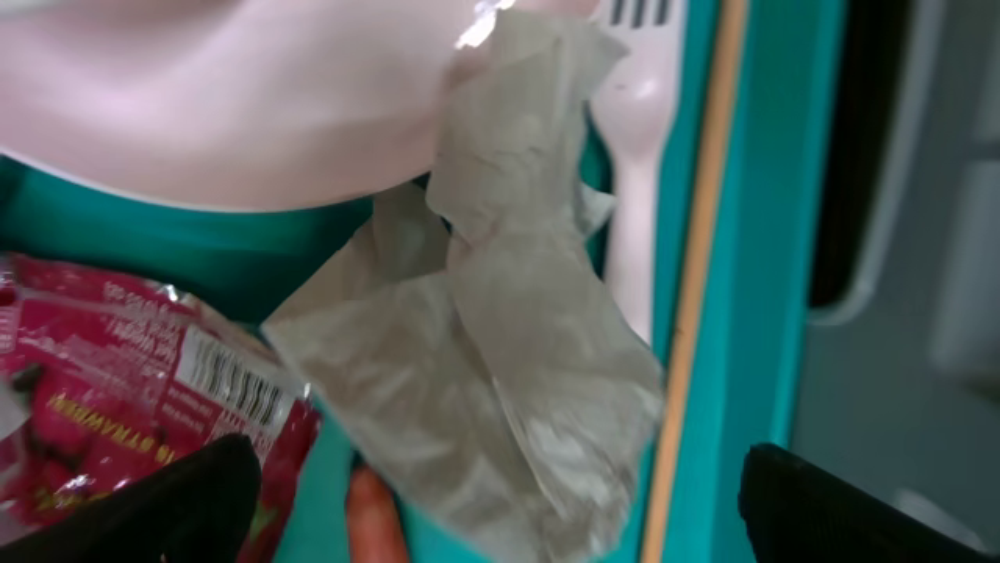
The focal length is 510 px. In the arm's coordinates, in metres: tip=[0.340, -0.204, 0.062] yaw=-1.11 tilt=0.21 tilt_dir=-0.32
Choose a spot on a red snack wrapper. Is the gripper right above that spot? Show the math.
Red snack wrapper: pixel (141, 377)
Spot straight below the gripper: (493, 450)
Gap right in the image ≈ -0.088 m
Gap up in the image ≈ -0.003 m
Image right, in the arm's axes = (cos(yaw), sin(yaw)) = (cos(-1.11), sin(-1.11)) = (0.445, -0.896)
Image up, in the arm's axes = (-sin(yaw), cos(yaw)) = (0.896, 0.445)
Move = gap right × image right + gap up × image up = -0.088 × (0.445, -0.896) + (-0.003) × (0.896, 0.445) = (-0.042, 0.078) m
Target = tip + move = (0.340, -0.204) + (-0.042, 0.078) = (0.298, -0.126) m
Length of the move = √((-0.042)² + 0.078²) = 0.089 m
Lined up (within 0.02 m)? 0.089 ≥ 0.02, so no
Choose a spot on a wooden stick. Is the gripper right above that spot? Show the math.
Wooden stick: pixel (724, 77)
Spot straight below the gripper: (493, 450)
Gap right in the image ≈ 0.070 m
Gap up in the image ≈ 0.074 m
Image right, in the arm's axes = (cos(yaw), sin(yaw)) = (cos(-1.11), sin(-1.11)) = (0.445, -0.896)
Image up, in the arm's axes = (-sin(yaw), cos(yaw)) = (0.896, 0.445)
Move = gap right × image right + gap up × image up = 0.070 × (0.445, -0.896) + 0.074 × (0.896, 0.445) = (0.097, -0.030) m
Target = tip + move = (0.340, -0.204) + (0.097, -0.030) = (0.437, -0.234) m
Length of the move = √(0.097² + (-0.030)²) = 0.102 m
Lined up (within 0.02 m)? 0.102 ≥ 0.02, so no
